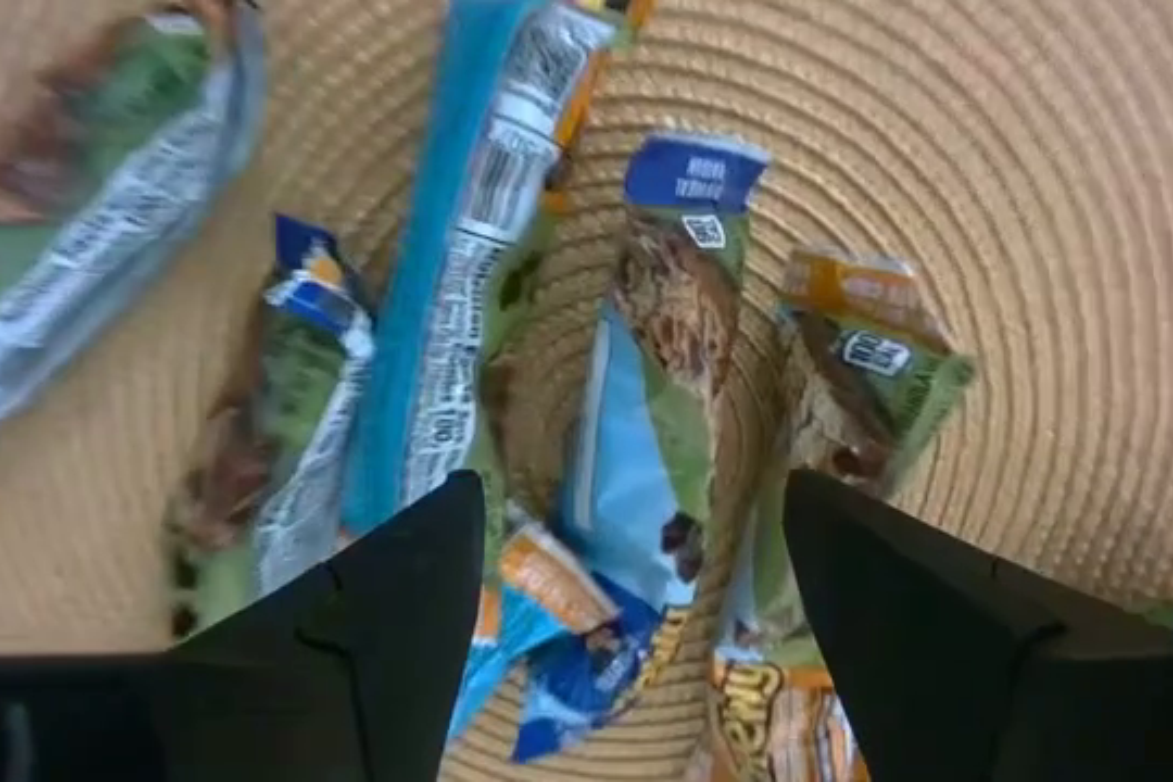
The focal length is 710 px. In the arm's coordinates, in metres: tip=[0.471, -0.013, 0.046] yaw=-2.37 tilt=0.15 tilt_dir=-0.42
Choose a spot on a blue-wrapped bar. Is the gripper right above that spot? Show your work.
Blue-wrapped bar: pixel (633, 413)
Spot straight below the gripper: (648, 453)
Offset right in the picture ≈ -0.003 m
Offset up in the picture ≈ 0.007 m
Picture right, in the arm's axes = (cos(yaw), sin(yaw)) = (cos(-2.37), sin(-2.37)) = (-0.717, -0.697)
Picture up, in the arm's axes = (-sin(yaw), cos(yaw)) = (0.697, -0.717)
Move = offset right · picture right + offset up · picture up = -0.003 · (-0.717, -0.697) + 0.007 · (0.697, -0.717) = (0.007, -0.003) m
New position = tip + move = (0.471, -0.013) + (0.007, -0.003) = (0.478, -0.016) m
Distance to move = √(0.007² + (-0.003)²) = 0.008 m
Lined up (within 0.02 m)? 0.008 < 0.02, so yes
